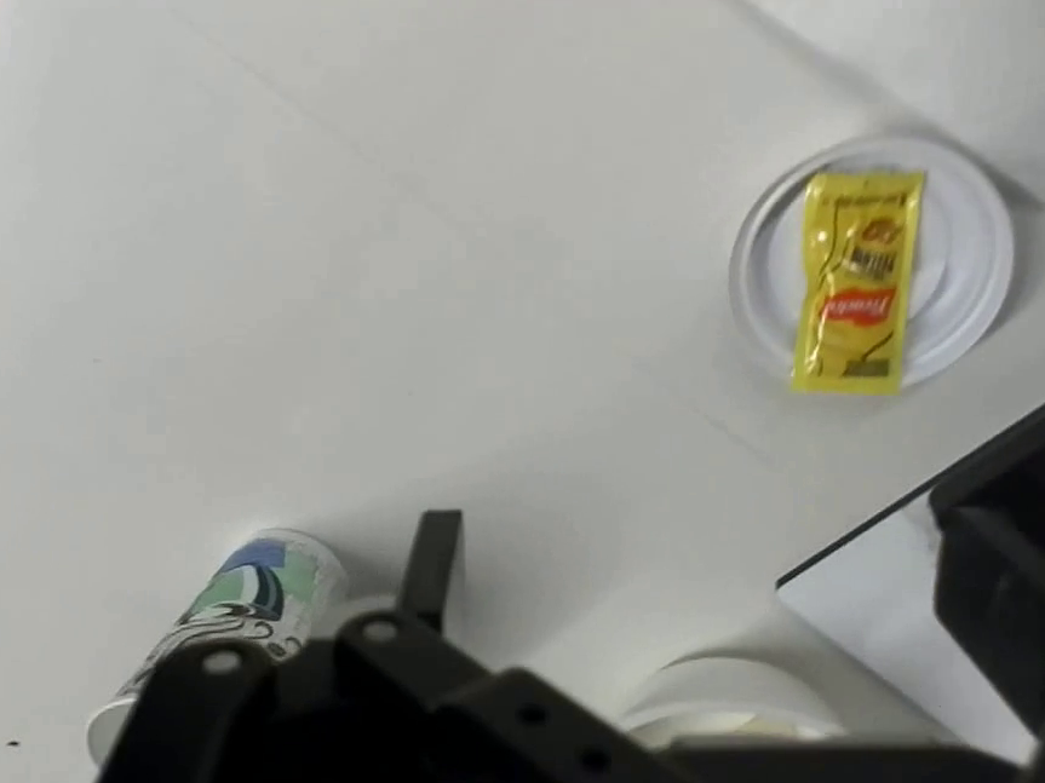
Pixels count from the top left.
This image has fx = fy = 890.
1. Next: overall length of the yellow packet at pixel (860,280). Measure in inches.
That's around 3.1 inches.
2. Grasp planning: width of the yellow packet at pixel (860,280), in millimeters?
Maybe 35 millimeters.
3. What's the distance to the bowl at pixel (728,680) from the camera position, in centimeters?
I'd say 40.5 centimeters.
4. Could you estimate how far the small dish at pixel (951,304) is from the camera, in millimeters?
317 millimeters.
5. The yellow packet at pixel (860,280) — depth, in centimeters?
It's about 31.3 centimeters away.
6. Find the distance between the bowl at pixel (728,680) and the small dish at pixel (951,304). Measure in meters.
They're about 0.192 meters apart.
